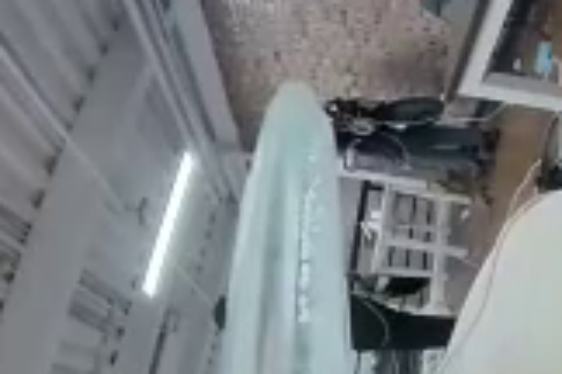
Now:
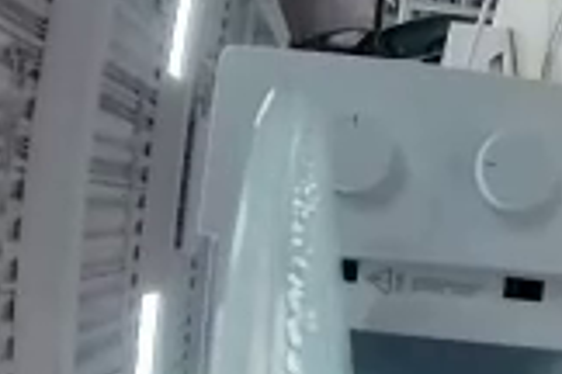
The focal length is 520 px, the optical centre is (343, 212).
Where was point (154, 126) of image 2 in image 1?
[123, 336]
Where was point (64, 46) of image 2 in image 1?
[42, 254]
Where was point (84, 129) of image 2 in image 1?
[51, 336]
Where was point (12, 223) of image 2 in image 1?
out of view
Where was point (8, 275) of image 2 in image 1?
out of view
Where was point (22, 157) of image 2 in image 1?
out of view
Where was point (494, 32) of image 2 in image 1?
out of view
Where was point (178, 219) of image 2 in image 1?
out of view
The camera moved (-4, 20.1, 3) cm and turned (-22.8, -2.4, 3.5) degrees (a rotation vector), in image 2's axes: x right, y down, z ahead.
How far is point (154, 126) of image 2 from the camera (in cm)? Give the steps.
Same point in image 1: (123, 336)
Lens distortion: too large to triangulate
Depth ≈ 468.6 cm
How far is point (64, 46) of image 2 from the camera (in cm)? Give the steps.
Same point in image 1: (42, 254)
Lens distortion: too large to triangulate
Depth ≈ 284.9 cm
